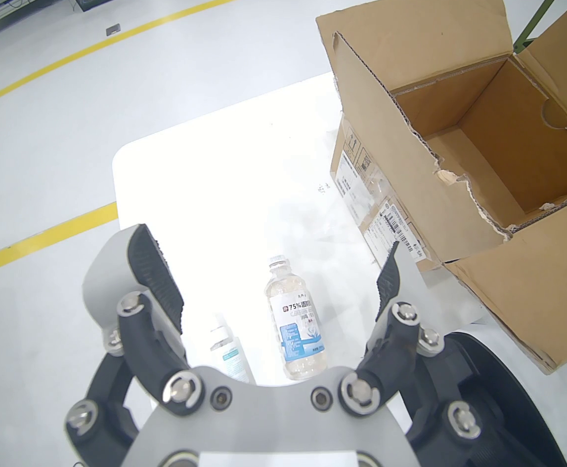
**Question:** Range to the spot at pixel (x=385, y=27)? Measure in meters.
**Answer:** 0.309 meters

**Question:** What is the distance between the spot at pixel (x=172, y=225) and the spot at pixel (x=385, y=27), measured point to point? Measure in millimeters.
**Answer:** 469 millimeters

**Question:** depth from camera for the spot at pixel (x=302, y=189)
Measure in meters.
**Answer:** 0.470 meters

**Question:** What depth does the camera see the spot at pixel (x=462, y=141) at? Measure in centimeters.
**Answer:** 47.4 centimeters

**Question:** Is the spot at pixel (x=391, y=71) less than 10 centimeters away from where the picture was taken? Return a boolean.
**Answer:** false

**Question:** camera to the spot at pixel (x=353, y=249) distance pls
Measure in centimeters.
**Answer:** 42.8 centimeters

